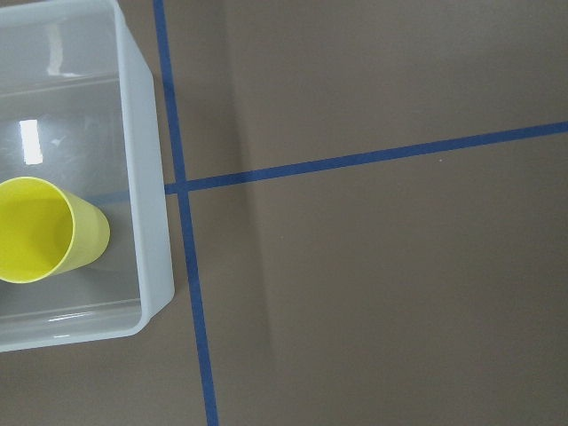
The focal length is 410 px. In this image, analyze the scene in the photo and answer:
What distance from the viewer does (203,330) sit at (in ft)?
1.211

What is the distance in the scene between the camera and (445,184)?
0.379 metres

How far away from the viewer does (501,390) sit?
14.33 inches

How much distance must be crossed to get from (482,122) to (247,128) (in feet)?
0.718

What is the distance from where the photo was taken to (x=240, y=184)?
1.246 ft

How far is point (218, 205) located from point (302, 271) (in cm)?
9.7

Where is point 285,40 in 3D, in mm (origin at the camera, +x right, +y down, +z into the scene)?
(1, -165, 390)

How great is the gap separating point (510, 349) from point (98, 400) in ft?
1.212

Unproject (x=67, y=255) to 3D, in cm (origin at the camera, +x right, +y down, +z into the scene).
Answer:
(-15.4, 2.8, 29.3)

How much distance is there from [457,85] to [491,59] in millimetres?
42

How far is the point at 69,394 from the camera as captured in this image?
0.365 metres

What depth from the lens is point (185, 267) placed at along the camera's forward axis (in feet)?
1.226

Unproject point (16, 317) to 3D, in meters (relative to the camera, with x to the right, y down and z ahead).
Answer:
(-0.241, 0.091, 0.369)

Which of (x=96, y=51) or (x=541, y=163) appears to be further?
(x=541, y=163)

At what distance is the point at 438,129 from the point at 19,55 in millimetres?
370

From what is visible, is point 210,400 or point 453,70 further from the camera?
point 453,70

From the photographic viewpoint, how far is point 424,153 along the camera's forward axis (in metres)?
0.382

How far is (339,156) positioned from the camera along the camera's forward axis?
1.252ft

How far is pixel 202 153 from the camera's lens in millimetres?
382

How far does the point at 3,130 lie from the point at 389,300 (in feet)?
1.276
